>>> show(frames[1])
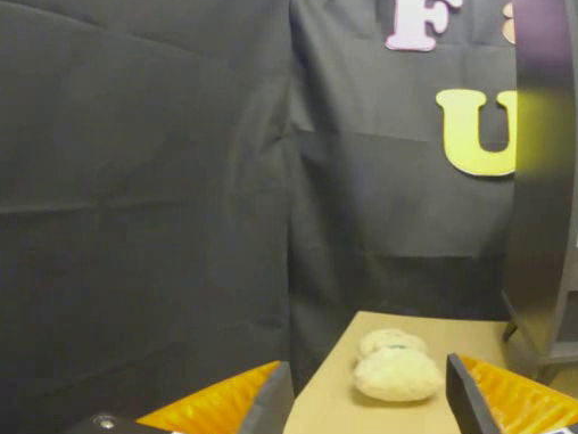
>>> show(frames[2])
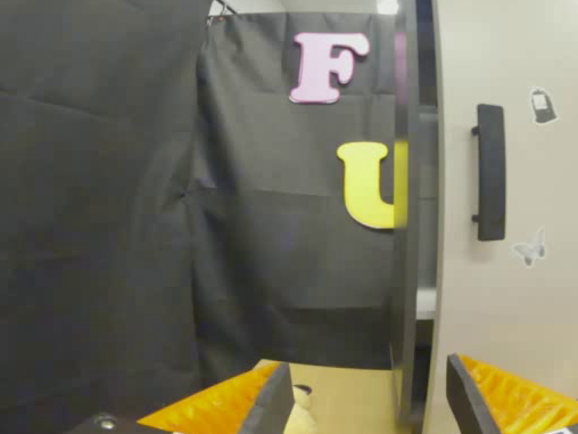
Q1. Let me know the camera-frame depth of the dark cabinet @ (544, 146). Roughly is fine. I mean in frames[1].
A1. 48 cm.

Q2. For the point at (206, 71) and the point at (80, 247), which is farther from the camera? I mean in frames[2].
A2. The point at (206, 71).

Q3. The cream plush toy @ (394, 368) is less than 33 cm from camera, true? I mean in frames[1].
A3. No.

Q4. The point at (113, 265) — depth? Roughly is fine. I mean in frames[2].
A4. 71 cm.

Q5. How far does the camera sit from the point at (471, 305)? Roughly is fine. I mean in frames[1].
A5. 100 cm.

